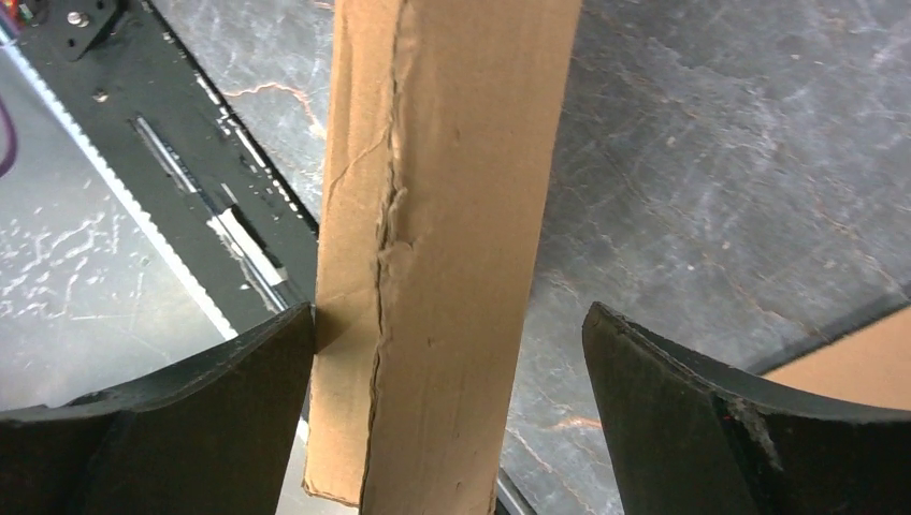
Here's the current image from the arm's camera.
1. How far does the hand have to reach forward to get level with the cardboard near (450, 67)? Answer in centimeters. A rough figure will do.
3 cm or so.
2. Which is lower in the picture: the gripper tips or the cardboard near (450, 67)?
In the picture, the gripper tips appear lower than the cardboard near (450, 67).
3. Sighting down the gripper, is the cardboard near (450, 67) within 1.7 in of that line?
no
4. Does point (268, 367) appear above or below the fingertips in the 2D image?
In the 2D image, point (268, 367) is below the fingertips.
